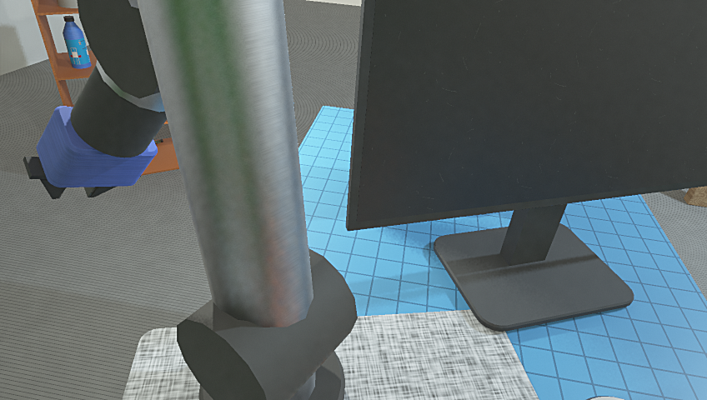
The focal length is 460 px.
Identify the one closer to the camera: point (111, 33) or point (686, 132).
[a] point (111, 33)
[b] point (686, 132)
[a] point (111, 33)
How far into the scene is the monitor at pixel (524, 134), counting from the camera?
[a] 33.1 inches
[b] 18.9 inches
[b] 18.9 inches
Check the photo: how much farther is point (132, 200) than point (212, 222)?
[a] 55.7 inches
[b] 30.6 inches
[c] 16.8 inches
[a] 55.7 inches
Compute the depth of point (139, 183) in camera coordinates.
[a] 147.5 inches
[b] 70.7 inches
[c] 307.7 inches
[b] 70.7 inches
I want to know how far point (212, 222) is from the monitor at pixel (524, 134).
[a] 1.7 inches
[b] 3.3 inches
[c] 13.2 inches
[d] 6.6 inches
[c] 13.2 inches
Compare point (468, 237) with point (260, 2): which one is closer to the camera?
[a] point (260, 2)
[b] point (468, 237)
[a] point (260, 2)
